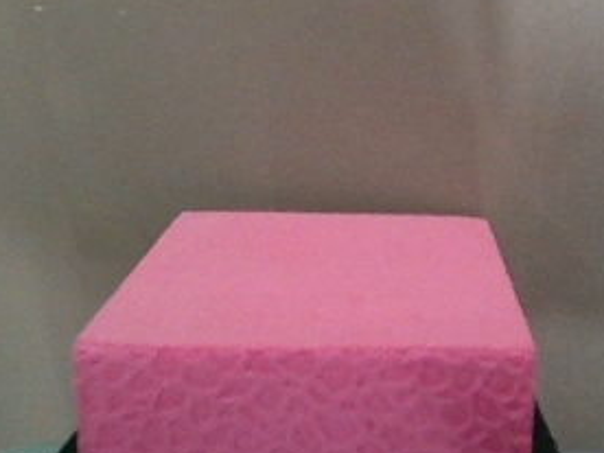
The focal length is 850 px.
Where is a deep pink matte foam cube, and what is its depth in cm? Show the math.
Location: (309, 384)
Edge pixels: (79, 417), (530, 417)
Size in the image = 530 - 79 = 451 px
Physical size ~ 5.8 cm
Depth = focal length * physical size / size in the image = 850 * 5.8 / 451 = 10.9 cm
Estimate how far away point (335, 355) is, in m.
0.107
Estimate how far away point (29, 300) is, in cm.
19.6
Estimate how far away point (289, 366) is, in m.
0.107
